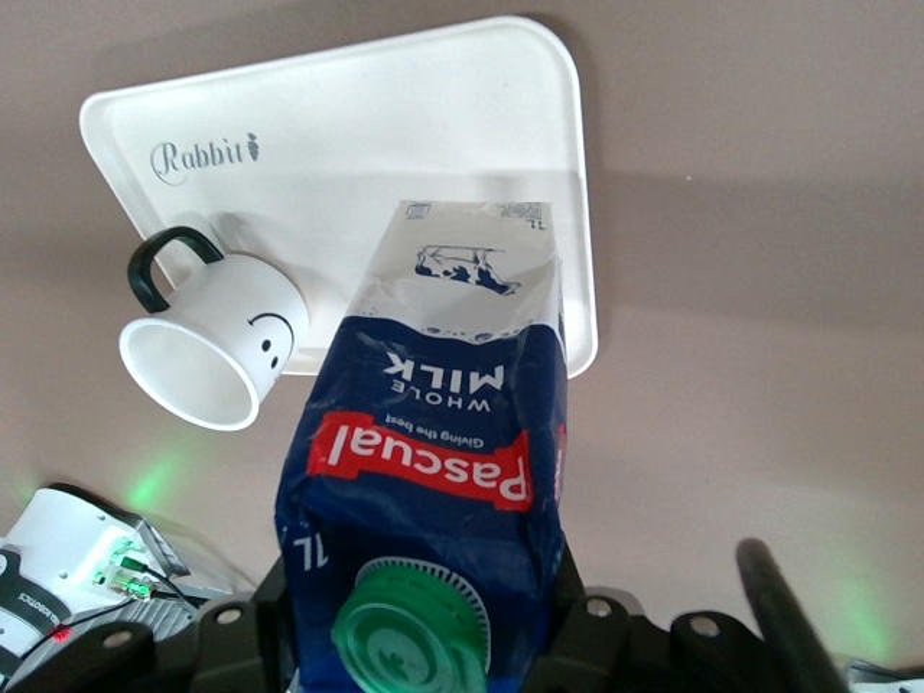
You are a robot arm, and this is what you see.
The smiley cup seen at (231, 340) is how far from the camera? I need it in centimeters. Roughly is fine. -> Roughly 33 centimeters
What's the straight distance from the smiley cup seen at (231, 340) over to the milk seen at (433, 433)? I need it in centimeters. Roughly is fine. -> Roughly 24 centimeters
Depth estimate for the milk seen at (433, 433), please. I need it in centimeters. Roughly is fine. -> Roughly 14 centimeters
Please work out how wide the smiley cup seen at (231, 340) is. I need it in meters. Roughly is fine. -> Roughly 0.10 meters
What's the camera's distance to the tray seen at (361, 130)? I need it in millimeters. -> Roughly 309 millimeters
